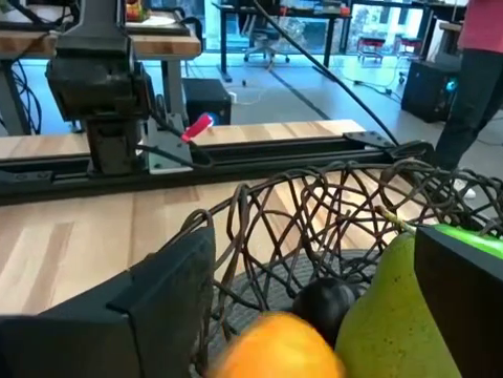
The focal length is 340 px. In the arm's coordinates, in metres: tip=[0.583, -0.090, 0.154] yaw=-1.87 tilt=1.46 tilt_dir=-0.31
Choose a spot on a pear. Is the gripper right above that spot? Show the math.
Pear: pixel (396, 305)
Going straight down, the gripper lands: below the image
Error right in the image ≈ 0.037 m
Error up in the image ≈ 0.016 m
Image right, in the arm's axes = (cos(yaw), sin(yaw)) = (cos(-1.87), sin(-1.87)) = (-0.295, -0.956)
Image up, in the arm's axes = (-sin(yaw), cos(yaw)) = (0.956, -0.295)
Move = error right × image right + error up × image up = 0.037 × (-0.295, -0.956) + 0.016 × (0.956, -0.295) = (0.004, -0.040) m
New position = tip + move = (0.583, -0.090) + (0.004, -0.040) = (0.587, -0.130) m
Length of the move = √(0.004² + (-0.040)²) = 0.040 m
Lined up (within 0.02 m)? 0.040 ≥ 0.02, so no
